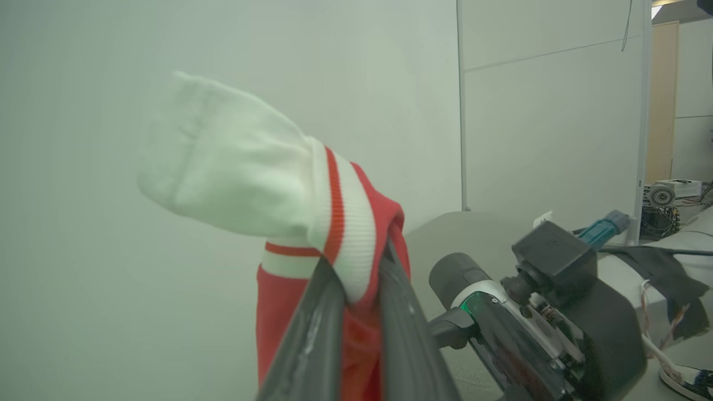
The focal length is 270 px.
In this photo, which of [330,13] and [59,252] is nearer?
[59,252]

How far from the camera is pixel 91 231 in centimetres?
39.5

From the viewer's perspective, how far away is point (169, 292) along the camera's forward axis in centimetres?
48.8

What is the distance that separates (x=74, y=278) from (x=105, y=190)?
14.0 cm

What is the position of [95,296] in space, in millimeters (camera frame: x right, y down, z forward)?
(-414, 134, 402)

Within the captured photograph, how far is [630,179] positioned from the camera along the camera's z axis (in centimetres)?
143.1

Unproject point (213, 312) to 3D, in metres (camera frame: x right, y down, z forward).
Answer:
(-0.303, 0.211, 0.555)

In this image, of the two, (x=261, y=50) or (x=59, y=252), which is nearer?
(x=59, y=252)

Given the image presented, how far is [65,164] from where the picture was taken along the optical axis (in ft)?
1.202

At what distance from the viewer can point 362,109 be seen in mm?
894

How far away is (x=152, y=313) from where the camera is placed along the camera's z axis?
466mm

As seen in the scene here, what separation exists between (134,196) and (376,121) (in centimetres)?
75.4

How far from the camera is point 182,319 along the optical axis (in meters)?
0.508

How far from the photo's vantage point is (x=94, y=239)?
399mm

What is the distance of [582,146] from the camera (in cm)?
119.9

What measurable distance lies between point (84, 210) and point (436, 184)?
1.357 metres

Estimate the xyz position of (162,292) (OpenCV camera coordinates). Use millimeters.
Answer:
(-356, 149, 478)

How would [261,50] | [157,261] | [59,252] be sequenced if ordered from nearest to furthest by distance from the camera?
[59,252]
[157,261]
[261,50]

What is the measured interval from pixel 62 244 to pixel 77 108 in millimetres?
202

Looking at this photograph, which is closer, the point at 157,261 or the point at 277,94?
the point at 157,261

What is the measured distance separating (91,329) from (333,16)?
86.8 centimetres

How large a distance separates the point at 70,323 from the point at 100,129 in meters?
0.300

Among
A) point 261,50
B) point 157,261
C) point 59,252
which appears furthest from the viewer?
point 261,50
